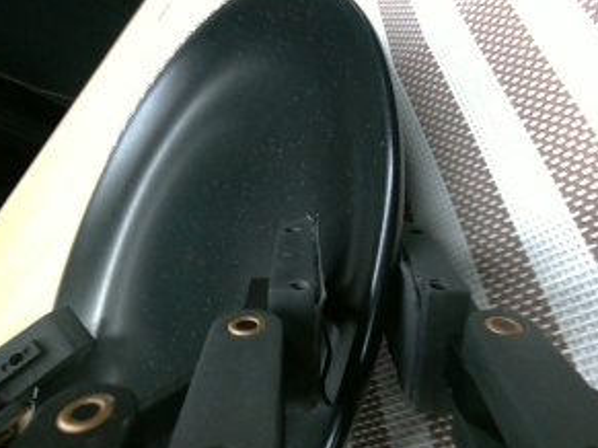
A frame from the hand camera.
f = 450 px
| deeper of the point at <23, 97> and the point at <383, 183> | The point at <23, 97> |
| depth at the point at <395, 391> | 4.3 inches |
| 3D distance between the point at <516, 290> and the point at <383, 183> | 1.6 inches |
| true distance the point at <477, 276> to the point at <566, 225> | 0.9 inches |
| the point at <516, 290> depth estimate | 3.8 inches |
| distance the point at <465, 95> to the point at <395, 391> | 3.1 inches |
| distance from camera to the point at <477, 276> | 4.0 inches |
